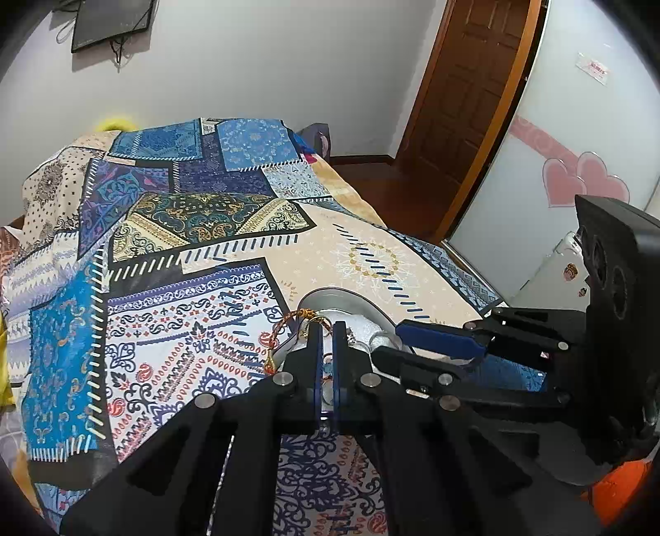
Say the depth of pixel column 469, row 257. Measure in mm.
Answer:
1169 mm
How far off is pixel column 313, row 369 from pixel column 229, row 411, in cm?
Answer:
3.5 cm
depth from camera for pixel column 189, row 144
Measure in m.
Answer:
0.539 m
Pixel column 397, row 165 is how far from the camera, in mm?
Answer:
2053 mm
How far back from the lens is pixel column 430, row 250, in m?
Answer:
0.320 m
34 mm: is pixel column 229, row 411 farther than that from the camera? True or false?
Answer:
True
